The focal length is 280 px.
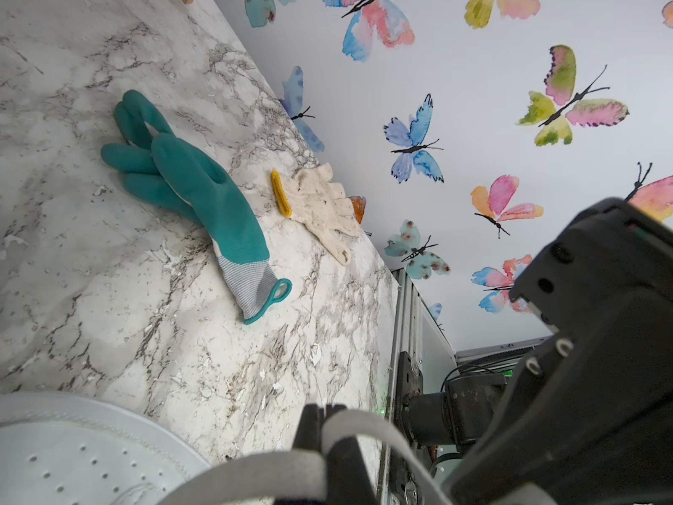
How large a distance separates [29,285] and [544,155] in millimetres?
636

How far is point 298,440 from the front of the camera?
0.075m

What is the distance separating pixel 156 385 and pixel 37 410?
60 millimetres

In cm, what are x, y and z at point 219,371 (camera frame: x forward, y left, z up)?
(22.8, 9.7, -9.2)

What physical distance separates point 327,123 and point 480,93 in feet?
0.837

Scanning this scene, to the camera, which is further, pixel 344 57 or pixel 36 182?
pixel 344 57

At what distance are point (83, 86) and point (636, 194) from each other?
734 millimetres

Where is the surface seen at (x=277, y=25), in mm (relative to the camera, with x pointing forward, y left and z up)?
(472, 100, 353)

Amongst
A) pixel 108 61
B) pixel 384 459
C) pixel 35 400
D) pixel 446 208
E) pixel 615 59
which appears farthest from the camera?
pixel 446 208

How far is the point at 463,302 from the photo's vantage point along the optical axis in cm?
67.8

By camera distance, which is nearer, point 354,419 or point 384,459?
point 354,419

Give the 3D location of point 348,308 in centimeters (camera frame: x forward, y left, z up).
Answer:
(42.3, -1.6, -7.9)

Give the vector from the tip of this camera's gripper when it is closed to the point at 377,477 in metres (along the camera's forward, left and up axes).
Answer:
(0.251, -0.054, -0.207)

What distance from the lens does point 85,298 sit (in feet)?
0.564

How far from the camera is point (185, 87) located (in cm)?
30.8

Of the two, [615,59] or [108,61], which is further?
[615,59]

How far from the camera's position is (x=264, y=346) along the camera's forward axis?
10.79 inches

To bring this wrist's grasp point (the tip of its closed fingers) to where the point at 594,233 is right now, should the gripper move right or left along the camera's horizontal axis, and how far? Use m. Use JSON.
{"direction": "right", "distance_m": 0.089}

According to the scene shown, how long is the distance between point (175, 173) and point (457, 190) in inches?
19.21

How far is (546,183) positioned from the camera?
19.95 inches

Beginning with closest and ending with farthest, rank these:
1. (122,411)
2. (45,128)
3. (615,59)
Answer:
1. (122,411)
2. (45,128)
3. (615,59)

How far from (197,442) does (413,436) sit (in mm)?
304

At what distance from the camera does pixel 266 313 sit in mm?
290

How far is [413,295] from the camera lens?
0.662m

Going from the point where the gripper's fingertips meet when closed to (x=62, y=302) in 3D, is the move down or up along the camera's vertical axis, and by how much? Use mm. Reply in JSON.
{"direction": "up", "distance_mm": 24}

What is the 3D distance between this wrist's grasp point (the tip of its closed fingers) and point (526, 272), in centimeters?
9.9

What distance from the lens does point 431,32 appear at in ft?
1.439
